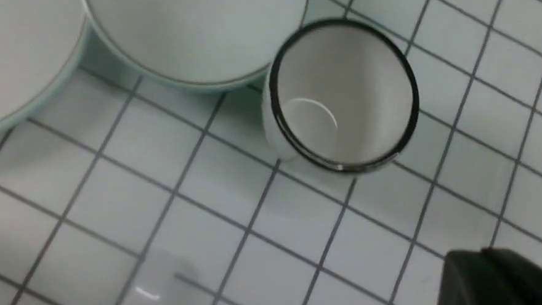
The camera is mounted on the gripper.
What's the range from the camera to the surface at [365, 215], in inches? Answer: I'd say 13.3 inches.
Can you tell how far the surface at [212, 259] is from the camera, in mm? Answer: 315 millimetres or so.
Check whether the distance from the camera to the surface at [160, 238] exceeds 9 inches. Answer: Yes
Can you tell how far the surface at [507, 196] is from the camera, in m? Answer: It's about 0.357 metres away.
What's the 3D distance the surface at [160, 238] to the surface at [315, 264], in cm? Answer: Around 9.0 centimetres, point to point.
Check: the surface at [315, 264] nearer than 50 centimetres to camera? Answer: Yes
